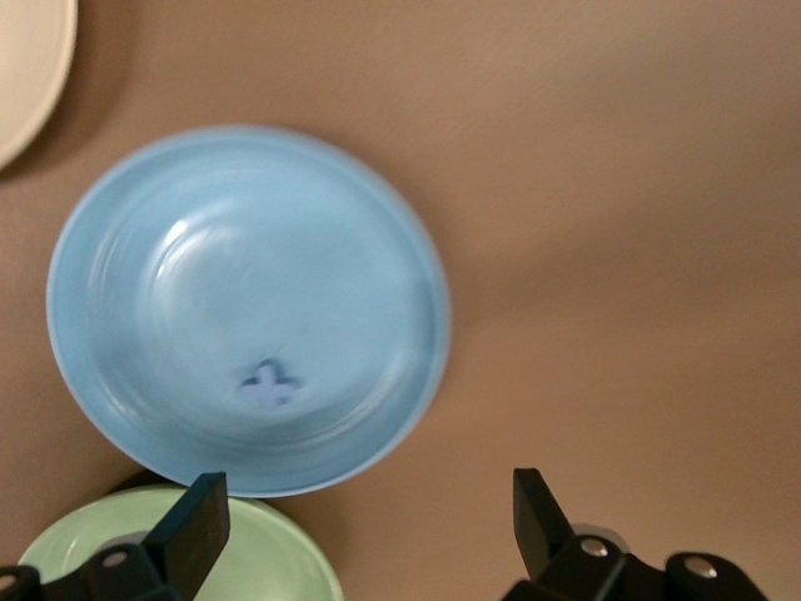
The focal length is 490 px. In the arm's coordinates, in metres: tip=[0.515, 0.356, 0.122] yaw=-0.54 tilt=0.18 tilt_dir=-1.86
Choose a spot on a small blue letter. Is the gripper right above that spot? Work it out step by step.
Small blue letter: pixel (269, 386)
Going straight down, the gripper lands at: (372, 350)
Gap right in the image ~ -0.059 m
Gap up in the image ~ -0.019 m
Image right, in the arm's axes = (cos(yaw), sin(yaw)) = (cos(-0.54), sin(-0.54)) = (0.858, -0.514)
Image up, in the arm's axes = (-sin(yaw), cos(yaw)) = (0.514, 0.858)
Move = gap right * image right + gap up * image up = -0.059 * (0.858, -0.514) + (-0.019) * (0.514, 0.858) = (-0.060, 0.014) m
Target = tip + move = (0.515, 0.356) + (-0.060, 0.014) = (0.455, 0.370) m
Length of the move = sqrt((-0.060)**2 + 0.014**2) = 0.062 m
Lined up (within 0.02 m)? 0.062 >= 0.02, so no
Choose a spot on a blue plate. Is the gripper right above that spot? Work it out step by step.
Blue plate: pixel (249, 249)
Going straight down, the gripper lands at: (372, 350)
Gap right in the image ~ -0.063 m
Gap up in the image ~ 0.058 m
Image right, in the arm's axes = (cos(yaw), sin(yaw)) = (cos(-0.54), sin(-0.54)) = (0.858, -0.514)
Image up, in the arm's axes = (-sin(yaw), cos(yaw)) = (0.514, 0.858)
Move = gap right * image right + gap up * image up = -0.063 * (0.858, -0.514) + 0.058 * (0.514, 0.858) = (-0.024, 0.082) m
Target = tip + move = (0.515, 0.356) + (-0.024, 0.082) = (0.491, 0.438) m
Length of the move = sqrt((-0.024)**2 + 0.082**2) = 0.085 m
Lined up (within 0.02 m)? 0.085 >= 0.02, so no
